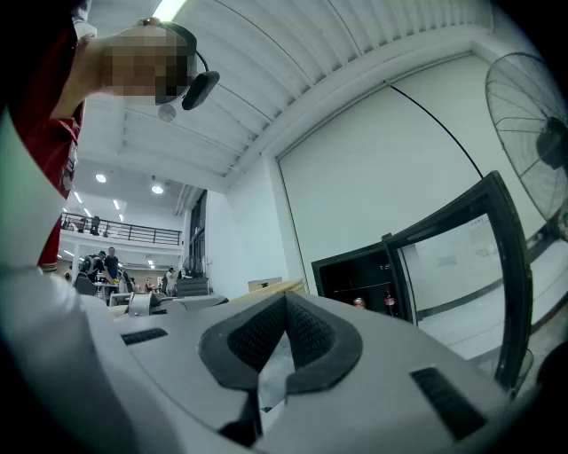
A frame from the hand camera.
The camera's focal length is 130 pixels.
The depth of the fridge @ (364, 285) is 586 mm.
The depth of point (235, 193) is 2251 mm.
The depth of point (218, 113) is 1428 mm.
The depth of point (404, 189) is 895 mm.
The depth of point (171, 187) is 4576 mm.
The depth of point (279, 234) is 1416 mm.
